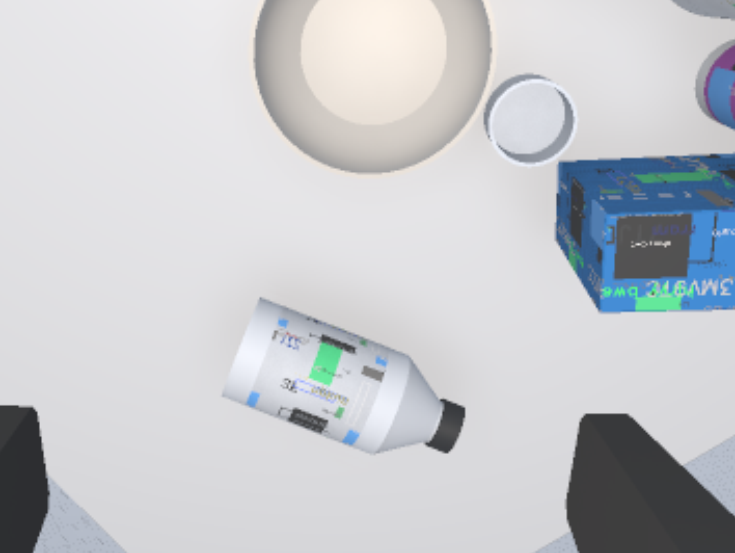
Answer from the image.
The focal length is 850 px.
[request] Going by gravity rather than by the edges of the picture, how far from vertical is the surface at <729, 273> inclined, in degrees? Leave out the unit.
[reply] 90
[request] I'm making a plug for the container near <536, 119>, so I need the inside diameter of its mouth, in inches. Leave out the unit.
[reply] 1.6
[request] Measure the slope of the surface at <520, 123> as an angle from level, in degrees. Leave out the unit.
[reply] 0
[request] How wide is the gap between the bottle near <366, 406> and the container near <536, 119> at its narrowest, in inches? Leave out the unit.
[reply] 5.0
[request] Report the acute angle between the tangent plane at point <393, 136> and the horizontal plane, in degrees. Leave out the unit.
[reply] 42
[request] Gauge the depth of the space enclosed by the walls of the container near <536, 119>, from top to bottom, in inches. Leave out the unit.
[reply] 1.0
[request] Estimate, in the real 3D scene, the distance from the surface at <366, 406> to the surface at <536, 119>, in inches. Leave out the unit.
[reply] 7.3
